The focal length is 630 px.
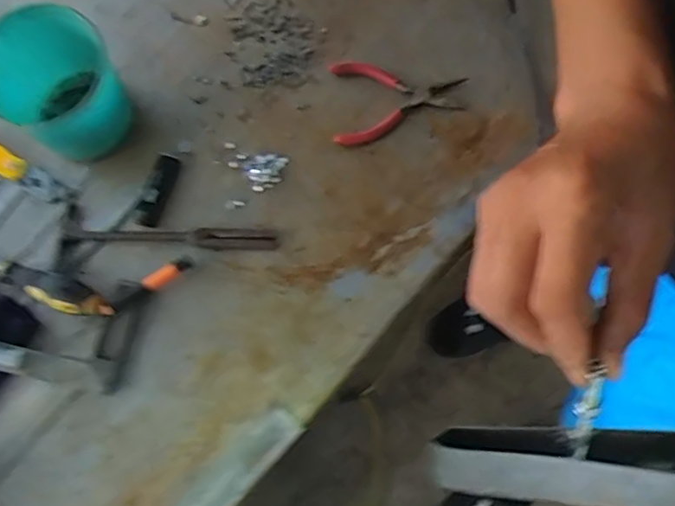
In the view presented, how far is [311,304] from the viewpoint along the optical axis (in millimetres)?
636

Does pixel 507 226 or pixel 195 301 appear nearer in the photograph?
pixel 507 226

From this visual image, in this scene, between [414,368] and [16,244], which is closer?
[16,244]

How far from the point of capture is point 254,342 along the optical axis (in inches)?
24.67

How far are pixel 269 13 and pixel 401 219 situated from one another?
29.3 centimetres

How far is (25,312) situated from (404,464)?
0.892 metres

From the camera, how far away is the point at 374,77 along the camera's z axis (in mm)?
701

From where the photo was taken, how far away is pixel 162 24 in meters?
0.744

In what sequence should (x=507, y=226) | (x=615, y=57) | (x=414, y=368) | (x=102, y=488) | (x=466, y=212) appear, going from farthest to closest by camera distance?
(x=414, y=368) > (x=466, y=212) > (x=102, y=488) > (x=615, y=57) > (x=507, y=226)

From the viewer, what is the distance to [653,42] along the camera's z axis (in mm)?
306

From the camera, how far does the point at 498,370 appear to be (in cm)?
133.4

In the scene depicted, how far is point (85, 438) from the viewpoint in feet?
1.982

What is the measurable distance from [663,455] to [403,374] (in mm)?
1067

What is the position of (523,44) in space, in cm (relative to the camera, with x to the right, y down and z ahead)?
(20.9, -23.4, 70.2)

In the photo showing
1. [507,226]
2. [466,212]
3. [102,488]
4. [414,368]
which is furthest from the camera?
[414,368]

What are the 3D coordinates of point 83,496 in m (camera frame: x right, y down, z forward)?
(-0.235, 0.225, 0.589)

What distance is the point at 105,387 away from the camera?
613 millimetres

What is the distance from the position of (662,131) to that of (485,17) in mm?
481

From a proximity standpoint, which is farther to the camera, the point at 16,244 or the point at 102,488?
the point at 16,244

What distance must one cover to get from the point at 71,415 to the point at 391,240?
354 millimetres

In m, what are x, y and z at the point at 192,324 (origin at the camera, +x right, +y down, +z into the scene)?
(-0.143, 0.071, 0.627)

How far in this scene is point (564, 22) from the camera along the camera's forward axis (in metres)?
0.351

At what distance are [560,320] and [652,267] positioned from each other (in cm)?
5.6
